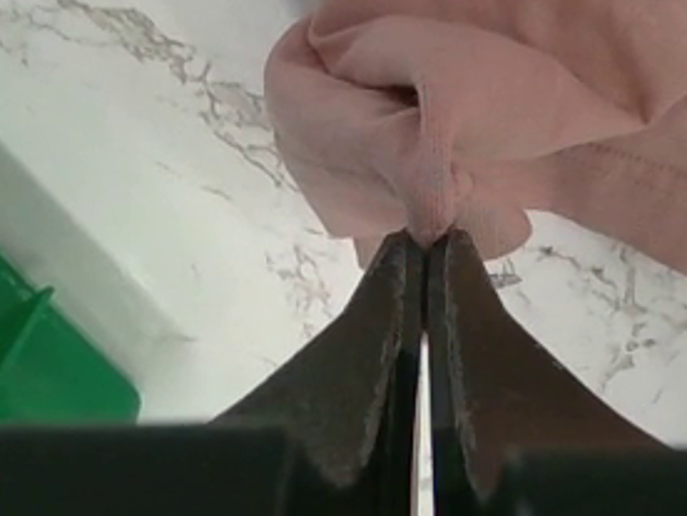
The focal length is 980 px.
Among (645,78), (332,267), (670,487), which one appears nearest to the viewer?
(670,487)

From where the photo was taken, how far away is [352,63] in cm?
19.9

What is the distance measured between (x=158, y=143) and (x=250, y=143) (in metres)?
0.02

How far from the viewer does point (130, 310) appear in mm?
288

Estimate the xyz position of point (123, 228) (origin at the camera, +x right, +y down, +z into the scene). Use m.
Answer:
(-0.059, -0.009, 0.273)

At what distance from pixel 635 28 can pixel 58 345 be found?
6.75 inches

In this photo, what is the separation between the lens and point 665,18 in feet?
0.67

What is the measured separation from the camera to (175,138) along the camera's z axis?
0.26 meters

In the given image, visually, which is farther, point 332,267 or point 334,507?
point 332,267

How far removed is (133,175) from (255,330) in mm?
57

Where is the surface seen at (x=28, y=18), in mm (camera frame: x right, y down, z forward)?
(-78, -59, 242)

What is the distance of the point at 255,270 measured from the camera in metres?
0.28

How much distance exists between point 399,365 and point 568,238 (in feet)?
0.59

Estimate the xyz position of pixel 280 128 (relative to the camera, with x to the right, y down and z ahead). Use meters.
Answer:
(-0.013, -0.028, 0.209)

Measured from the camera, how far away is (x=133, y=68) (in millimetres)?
248

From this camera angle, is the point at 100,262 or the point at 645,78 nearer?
the point at 645,78

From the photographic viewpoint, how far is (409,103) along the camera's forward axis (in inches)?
7.43

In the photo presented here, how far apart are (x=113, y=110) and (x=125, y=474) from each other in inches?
9.05

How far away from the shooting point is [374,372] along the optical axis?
9.3 centimetres

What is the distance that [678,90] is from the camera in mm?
213

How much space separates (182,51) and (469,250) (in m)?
0.13

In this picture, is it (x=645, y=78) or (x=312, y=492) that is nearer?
(x=312, y=492)

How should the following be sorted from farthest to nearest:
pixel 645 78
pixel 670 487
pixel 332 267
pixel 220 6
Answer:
pixel 332 267, pixel 220 6, pixel 645 78, pixel 670 487
